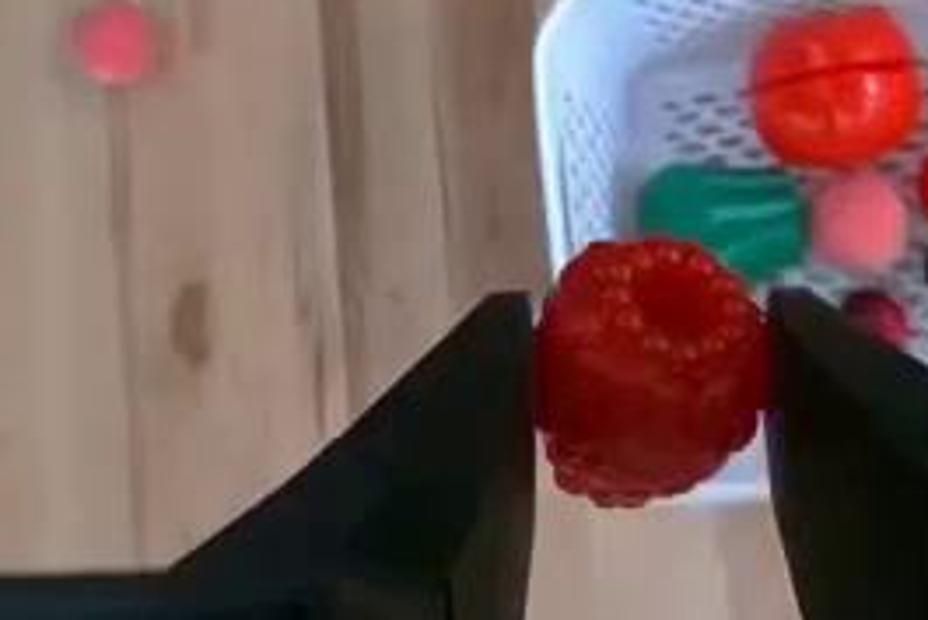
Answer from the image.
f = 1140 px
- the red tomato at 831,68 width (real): 5.1 centimeters.
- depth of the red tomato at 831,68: 34.0 centimeters.
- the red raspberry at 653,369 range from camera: 9.7 centimeters.
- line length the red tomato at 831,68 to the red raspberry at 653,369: 25.8 centimeters.
